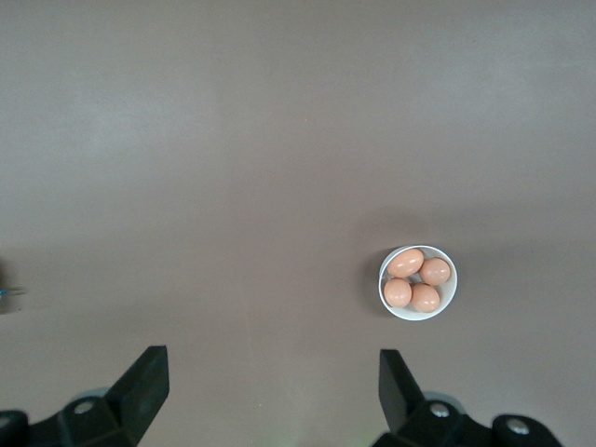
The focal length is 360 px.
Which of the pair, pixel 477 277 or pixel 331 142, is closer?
pixel 331 142

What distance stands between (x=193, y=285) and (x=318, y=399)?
0.957 feet

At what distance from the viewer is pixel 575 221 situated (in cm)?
56.8

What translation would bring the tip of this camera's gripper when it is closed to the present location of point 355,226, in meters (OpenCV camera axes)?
(0.096, -0.057, 0.399)

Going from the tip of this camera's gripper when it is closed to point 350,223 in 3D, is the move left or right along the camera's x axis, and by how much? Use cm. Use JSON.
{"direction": "right", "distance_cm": 8.9}

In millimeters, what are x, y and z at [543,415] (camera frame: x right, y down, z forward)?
(432, 340, 635)

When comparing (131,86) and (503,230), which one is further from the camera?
(503,230)

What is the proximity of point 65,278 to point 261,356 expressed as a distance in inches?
13.34

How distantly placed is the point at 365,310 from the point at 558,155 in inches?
15.05

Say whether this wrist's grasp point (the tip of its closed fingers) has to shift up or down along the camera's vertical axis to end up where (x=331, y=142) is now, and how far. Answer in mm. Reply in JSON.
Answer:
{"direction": "up", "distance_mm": 182}

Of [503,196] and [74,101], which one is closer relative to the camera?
[74,101]

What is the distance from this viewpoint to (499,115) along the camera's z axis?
1.747 ft

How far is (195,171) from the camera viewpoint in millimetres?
540

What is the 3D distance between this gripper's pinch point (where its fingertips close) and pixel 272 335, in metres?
0.45

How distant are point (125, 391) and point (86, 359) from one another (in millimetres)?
598

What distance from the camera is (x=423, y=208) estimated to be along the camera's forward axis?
55.9 centimetres

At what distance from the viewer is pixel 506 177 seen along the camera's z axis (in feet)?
1.81

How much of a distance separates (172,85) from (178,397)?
20.03 inches

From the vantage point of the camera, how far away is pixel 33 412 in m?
0.62

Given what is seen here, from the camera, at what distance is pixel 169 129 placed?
52.7 cm

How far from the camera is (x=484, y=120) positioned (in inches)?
21.01

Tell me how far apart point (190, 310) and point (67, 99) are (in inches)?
14.35

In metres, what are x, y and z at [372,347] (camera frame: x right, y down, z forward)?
(0.122, 0.207, 0.605)

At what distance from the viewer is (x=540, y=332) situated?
605mm

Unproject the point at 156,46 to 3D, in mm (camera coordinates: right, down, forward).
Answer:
(-202, -252, 503)
